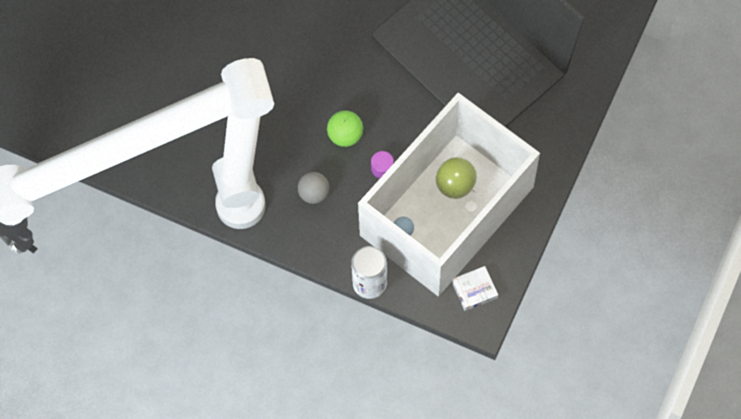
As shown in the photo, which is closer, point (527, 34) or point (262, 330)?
point (527, 34)

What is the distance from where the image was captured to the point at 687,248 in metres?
4.348

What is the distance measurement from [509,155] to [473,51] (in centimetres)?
28.5

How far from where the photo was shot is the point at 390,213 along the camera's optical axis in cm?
356.7

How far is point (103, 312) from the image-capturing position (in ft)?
14.130

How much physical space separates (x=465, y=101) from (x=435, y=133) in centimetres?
8.6

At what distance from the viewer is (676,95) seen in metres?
4.502

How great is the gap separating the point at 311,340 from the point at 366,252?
2.968 ft

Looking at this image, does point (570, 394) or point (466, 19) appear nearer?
point (466, 19)

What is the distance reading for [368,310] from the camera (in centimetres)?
430.0

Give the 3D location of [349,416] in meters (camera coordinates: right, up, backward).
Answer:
(-0.050, -0.486, -4.203)

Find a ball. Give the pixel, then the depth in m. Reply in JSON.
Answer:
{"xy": [313, 188], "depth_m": 3.527}

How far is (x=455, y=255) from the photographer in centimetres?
339.2

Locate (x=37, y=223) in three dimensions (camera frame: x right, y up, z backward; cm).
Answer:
(-81.6, -3.3, -439.6)

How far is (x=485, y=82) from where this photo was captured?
366.2 centimetres

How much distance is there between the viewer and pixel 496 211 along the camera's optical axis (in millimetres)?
3447

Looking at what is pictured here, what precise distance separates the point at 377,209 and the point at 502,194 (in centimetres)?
25.4

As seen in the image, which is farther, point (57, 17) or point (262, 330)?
point (262, 330)
